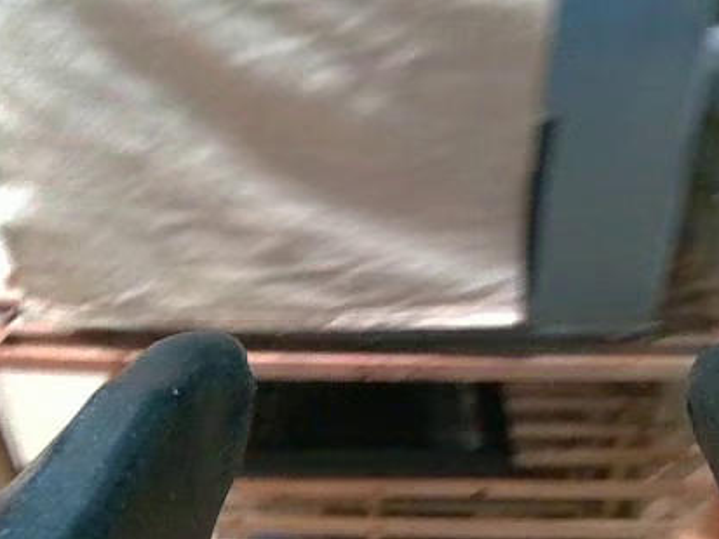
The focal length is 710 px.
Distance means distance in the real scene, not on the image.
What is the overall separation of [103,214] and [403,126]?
18.6 centimetres

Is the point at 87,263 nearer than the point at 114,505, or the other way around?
the point at 114,505

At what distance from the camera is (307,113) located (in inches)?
15.49

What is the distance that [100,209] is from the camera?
43.0 centimetres

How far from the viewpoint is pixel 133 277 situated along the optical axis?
17.62 inches

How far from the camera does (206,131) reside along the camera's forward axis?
405 mm

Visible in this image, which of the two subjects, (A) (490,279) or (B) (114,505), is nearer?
(B) (114,505)

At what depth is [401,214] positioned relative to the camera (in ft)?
1.33

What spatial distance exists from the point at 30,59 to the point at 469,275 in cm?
26.8

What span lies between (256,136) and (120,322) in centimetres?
14.9

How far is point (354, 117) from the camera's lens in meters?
0.39

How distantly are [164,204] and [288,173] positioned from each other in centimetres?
7.7

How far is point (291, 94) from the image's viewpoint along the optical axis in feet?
1.28

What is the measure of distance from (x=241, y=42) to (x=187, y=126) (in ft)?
0.18

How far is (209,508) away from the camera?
0.300ft

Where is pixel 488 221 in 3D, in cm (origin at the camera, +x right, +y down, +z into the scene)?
(7.5, -2.8, 40.4)

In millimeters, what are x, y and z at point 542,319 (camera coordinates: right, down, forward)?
(120, 32, 454)

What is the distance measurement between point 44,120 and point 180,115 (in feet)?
0.25

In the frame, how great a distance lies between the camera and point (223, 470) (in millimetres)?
96

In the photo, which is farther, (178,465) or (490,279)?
(490,279)

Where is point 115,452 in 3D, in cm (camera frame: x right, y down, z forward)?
(-2.3, 1.7, 6.7)
